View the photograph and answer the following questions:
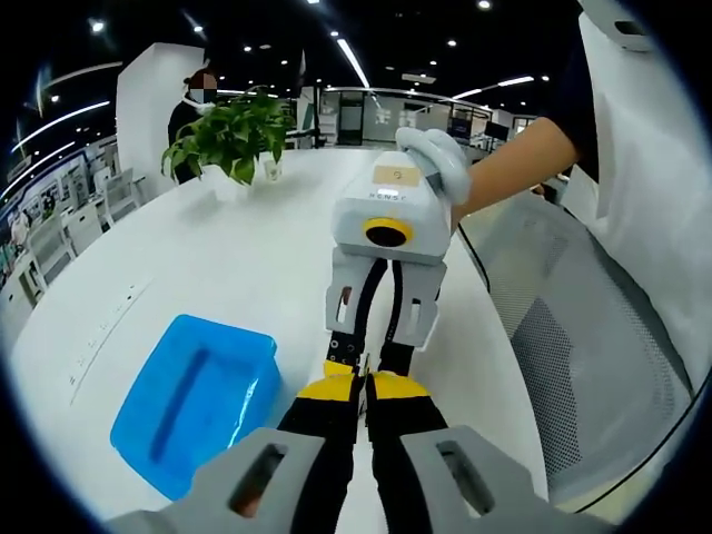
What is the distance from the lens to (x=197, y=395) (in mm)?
165

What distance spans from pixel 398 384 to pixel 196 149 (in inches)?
26.42

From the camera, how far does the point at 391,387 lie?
3.55 inches

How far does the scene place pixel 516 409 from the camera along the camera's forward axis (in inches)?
6.56

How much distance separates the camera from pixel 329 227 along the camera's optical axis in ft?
1.554

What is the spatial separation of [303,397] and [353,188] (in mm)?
102

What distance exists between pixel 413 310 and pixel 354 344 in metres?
0.047

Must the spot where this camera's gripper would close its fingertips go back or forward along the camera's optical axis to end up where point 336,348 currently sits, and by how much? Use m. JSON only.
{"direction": "forward", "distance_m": 0.044}

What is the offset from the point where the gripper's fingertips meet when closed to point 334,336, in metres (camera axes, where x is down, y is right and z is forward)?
(-0.009, -0.022, 0.047)

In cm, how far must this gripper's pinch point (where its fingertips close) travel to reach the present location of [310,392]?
3.9

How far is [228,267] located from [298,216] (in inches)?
8.76

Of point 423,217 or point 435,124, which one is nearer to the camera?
point 423,217

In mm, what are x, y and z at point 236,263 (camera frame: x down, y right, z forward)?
(-8, -210, 357)

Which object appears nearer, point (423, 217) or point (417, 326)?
point (423, 217)

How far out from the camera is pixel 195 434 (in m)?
0.130

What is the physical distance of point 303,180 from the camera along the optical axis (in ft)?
2.602

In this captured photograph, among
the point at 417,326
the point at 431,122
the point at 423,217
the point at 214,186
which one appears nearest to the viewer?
the point at 423,217

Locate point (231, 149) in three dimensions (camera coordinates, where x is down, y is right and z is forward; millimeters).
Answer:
(-303, -330, 481)

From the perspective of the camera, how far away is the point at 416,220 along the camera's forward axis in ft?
0.383

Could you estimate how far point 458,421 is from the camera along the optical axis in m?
0.168

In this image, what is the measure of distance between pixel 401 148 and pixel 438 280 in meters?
0.094

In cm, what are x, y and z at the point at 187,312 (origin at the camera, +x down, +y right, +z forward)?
(6.1, -23.9, 25.5)

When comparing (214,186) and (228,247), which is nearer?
(228,247)

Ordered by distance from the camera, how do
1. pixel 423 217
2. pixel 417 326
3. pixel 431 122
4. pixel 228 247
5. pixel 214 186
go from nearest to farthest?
pixel 423 217, pixel 417 326, pixel 228 247, pixel 214 186, pixel 431 122

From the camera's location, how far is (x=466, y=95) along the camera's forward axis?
14.081ft

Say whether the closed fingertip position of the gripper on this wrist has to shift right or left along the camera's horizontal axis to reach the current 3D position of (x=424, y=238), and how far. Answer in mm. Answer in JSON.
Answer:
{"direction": "right", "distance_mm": 33}

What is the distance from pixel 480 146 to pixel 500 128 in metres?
0.761
